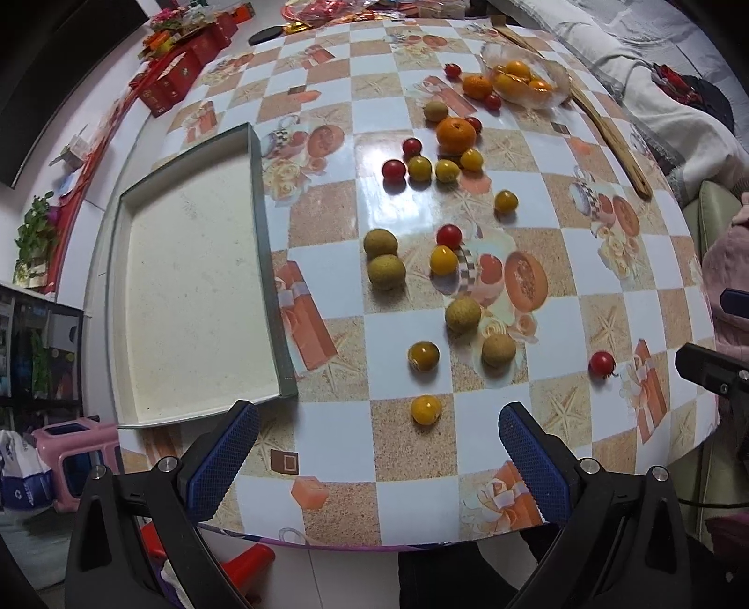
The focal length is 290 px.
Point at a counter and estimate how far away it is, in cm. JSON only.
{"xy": [422, 450], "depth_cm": 20.3}
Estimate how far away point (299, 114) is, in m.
0.28
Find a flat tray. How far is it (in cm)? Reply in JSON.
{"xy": [187, 300], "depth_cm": 23.8}
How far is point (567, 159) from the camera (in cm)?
23.8
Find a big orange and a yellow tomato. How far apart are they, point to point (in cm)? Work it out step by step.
Big orange: at (455, 135), depth ≈ 22.3 cm
Yellow tomato: at (425, 410), depth ≈ 19.3 cm
Difference across the image ≈ 23.9 cm
Depth difference = 22.3 - 19.3 = 3.0 cm
Straight-line distance = √(difference across the image² + depth difference²) = √(23.9² + 3.0²) = 24.1 cm
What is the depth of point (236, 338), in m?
0.23
